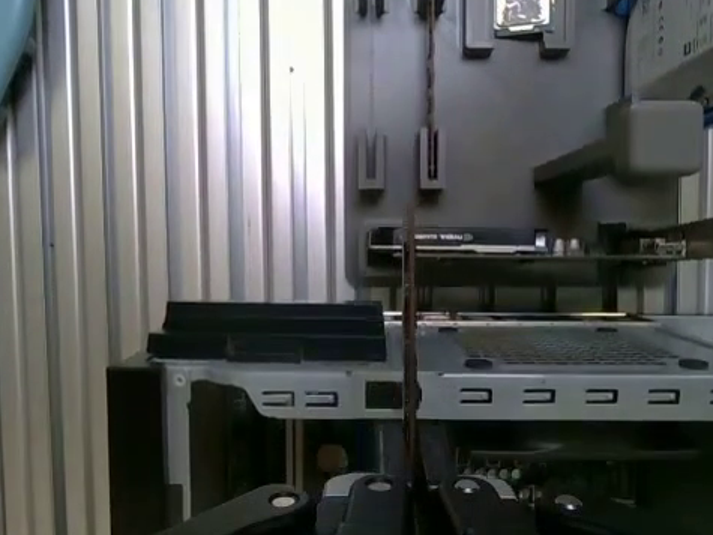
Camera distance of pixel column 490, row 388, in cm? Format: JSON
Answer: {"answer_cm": 20.3}
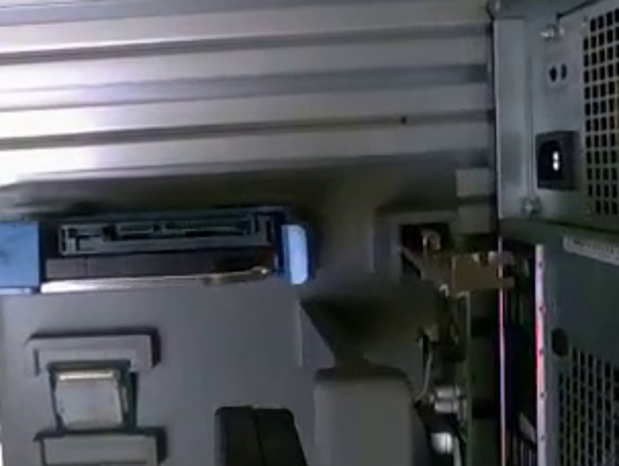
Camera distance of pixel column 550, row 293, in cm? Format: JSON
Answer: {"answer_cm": 32.8}
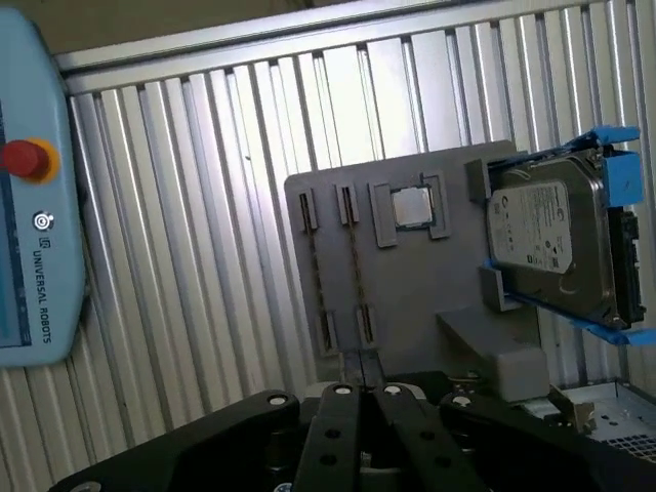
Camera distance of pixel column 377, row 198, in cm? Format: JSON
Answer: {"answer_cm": 34.8}
